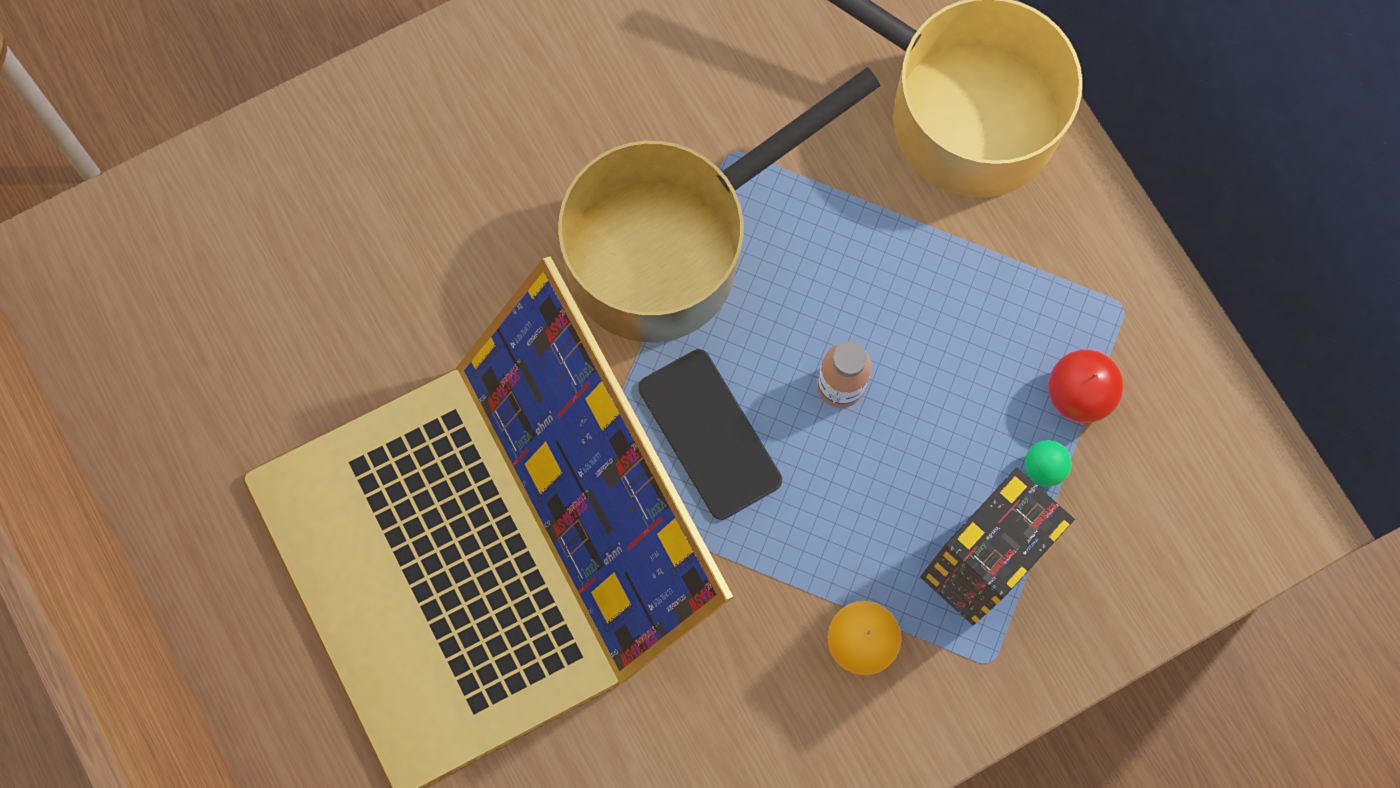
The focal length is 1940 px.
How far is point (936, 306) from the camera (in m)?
1.865
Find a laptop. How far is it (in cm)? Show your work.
Location: (488, 543)
Edges: (402, 395), (571, 710)
Apparent size = √((571 − 402)² + (710 − 395)²) = 357 px
Physical size ≈ 33.5 cm
Depth = focal length × physical size ÷ apparent size = 1940 × 33.5 ÷ 357 = 182.0 cm
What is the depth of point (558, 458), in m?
1.733
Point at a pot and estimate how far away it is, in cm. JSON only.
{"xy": [979, 92], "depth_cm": 192.1}
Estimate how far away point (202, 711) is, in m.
1.751
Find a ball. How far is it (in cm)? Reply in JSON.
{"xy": [1048, 463], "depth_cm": 178.4}
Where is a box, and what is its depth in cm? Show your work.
Location: (996, 546)
Edges: (967, 521), (1025, 573)
Apparent size = √((1025 − 967)² + (573 − 521)²) = 78 px
Physical size ≈ 6.5 cm
Depth = focal length × physical size ÷ apparent size = 1940 × 6.5 ÷ 78 = 161.7 cm
